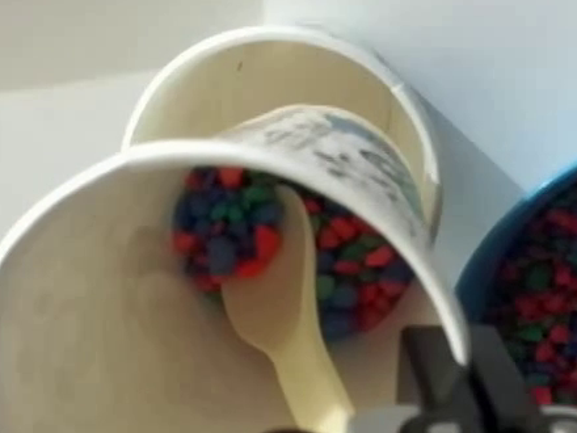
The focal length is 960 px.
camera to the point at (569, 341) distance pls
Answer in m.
The point at (569, 341) sits about 0.346 m away.
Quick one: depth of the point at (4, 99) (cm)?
Close to 38.9 cm.
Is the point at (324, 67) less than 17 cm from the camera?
no
